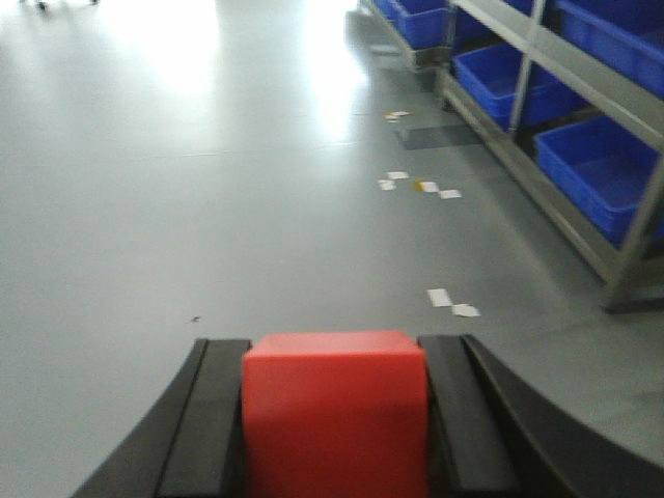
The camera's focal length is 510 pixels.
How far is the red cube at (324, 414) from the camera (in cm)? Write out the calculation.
Actual size ≈ 3.4 cm
Edge pixels: (243, 414), (426, 414)
Size in the image = 426 - 243 = 183 px
Depth = focal length * actual size / size in the image = 510 * 3.4 / 183 = 9.5 cm
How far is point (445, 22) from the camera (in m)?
2.32
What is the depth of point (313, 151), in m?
2.12
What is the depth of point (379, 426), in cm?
9.6
